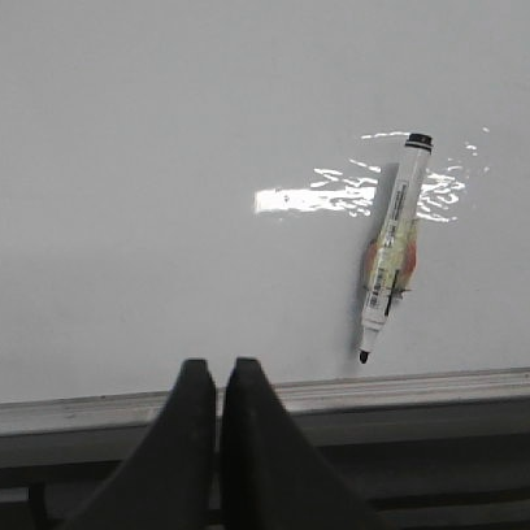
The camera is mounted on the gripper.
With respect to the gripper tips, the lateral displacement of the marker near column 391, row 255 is 10 centimeters right.
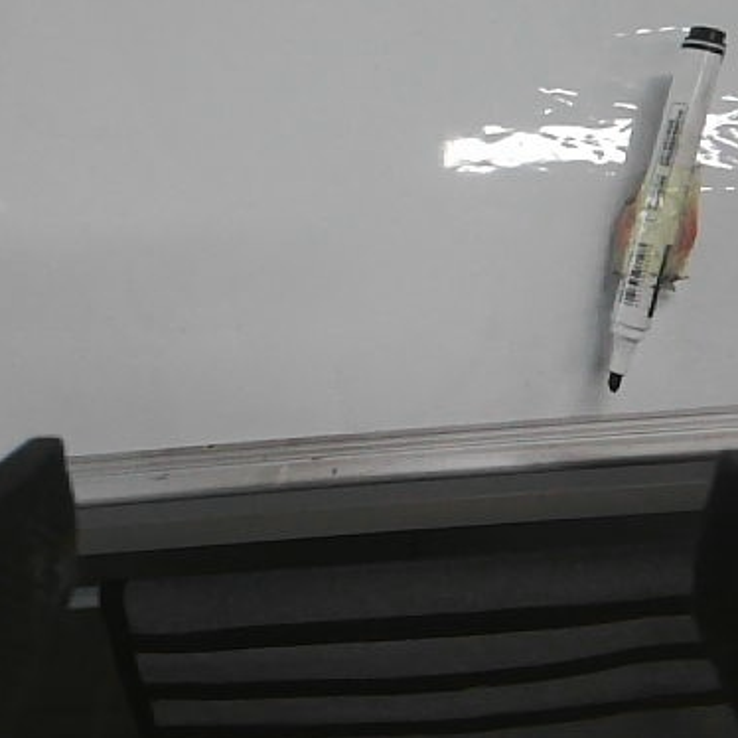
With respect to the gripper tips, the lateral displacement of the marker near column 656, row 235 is 10 centimeters right.
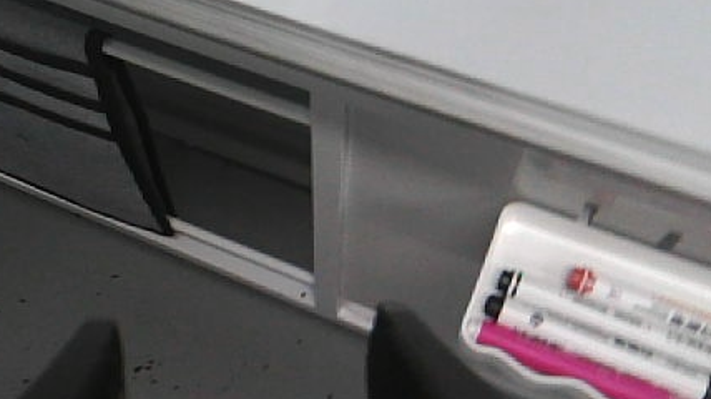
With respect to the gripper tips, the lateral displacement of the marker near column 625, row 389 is 19 centimeters right.
